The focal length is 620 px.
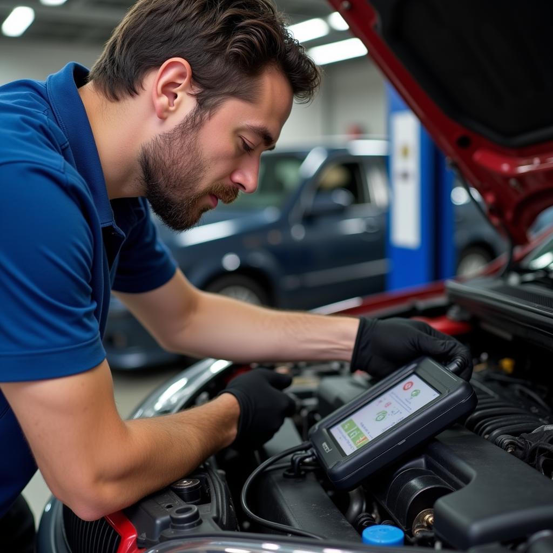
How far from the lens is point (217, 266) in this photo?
3910mm

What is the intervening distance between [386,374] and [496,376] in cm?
29

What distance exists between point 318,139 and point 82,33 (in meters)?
5.60

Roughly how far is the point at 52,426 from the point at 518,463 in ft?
2.11

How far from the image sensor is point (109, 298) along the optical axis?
1130 mm

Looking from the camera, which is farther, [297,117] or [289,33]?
[297,117]

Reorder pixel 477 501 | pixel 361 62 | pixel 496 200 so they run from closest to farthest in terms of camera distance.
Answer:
pixel 477 501, pixel 496 200, pixel 361 62

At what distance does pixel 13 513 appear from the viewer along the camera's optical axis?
1264mm

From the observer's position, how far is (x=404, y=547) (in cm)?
70

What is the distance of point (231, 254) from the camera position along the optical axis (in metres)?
3.99

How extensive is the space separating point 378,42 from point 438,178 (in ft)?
8.71

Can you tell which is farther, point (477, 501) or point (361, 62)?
point (361, 62)

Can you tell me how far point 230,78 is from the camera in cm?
104

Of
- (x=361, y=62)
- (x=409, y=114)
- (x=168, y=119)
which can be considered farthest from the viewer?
(x=361, y=62)

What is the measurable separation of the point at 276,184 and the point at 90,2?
507 cm

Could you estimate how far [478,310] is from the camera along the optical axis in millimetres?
1426

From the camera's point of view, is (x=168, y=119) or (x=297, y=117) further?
(x=297, y=117)

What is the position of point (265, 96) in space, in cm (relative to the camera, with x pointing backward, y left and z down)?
(-108, 2, -31)

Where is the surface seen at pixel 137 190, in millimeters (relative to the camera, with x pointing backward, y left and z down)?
(-1162, 261, -162)

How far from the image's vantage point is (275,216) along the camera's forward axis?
13.9 ft

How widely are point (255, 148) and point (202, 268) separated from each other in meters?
2.76

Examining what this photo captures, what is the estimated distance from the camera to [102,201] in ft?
3.48

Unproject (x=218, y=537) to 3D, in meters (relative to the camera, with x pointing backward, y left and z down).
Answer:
(-0.75, 0.07, 0.32)
